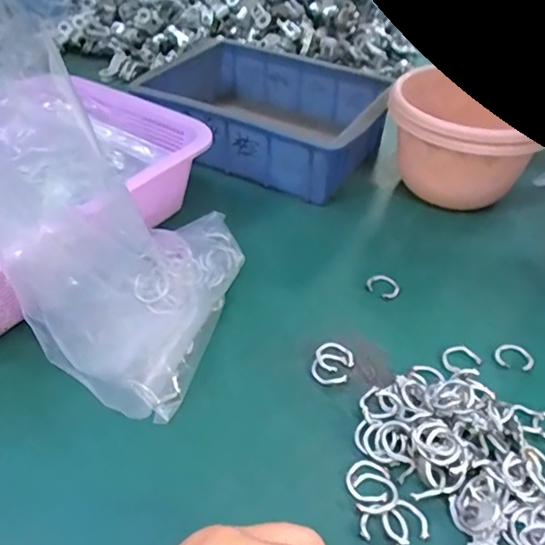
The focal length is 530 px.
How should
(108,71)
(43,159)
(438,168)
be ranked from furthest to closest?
(108,71) > (438,168) > (43,159)

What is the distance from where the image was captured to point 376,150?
23.72 inches

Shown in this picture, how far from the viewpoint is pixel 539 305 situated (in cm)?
42.4

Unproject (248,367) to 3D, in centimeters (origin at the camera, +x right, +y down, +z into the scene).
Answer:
(-1.7, 6.6, 37.0)

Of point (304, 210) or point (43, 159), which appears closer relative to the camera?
point (43, 159)

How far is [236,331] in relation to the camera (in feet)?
1.292

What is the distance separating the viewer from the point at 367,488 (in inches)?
12.05

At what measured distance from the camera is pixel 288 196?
1.724 feet

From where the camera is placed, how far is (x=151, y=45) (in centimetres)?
75.3

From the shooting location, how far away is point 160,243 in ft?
1.254

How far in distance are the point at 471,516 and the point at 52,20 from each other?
80.2 centimetres

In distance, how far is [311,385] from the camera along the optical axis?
36.0cm

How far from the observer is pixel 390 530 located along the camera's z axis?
286mm

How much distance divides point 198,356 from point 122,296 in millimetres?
67

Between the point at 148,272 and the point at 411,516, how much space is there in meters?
0.221

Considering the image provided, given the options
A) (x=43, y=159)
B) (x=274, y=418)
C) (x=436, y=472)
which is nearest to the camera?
(x=436, y=472)

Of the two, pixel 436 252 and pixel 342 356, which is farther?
pixel 436 252

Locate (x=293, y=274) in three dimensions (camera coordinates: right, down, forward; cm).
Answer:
(1.8, 0.2, 44.7)

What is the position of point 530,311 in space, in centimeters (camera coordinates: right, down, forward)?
(20.3, 3.1, 41.8)

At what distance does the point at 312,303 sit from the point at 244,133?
7.77 inches

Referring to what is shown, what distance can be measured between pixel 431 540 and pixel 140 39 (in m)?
0.739

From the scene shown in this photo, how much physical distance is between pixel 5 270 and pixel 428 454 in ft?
0.876

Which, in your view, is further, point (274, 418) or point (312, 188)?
point (312, 188)
